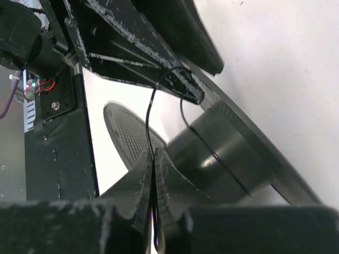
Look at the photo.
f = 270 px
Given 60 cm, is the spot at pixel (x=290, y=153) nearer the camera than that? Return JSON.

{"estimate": true}

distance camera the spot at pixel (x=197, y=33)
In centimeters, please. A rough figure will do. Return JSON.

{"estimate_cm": 17}

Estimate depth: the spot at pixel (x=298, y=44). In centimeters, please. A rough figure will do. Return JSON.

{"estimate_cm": 34}

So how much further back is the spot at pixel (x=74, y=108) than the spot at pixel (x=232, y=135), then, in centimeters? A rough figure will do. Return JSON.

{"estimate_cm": 24}

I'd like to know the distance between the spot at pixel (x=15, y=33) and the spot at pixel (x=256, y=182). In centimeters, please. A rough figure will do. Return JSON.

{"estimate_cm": 37}

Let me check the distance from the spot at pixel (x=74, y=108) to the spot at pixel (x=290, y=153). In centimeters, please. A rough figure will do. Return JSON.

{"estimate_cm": 33}

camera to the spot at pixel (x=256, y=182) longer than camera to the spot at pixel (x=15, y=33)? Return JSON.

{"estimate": false}

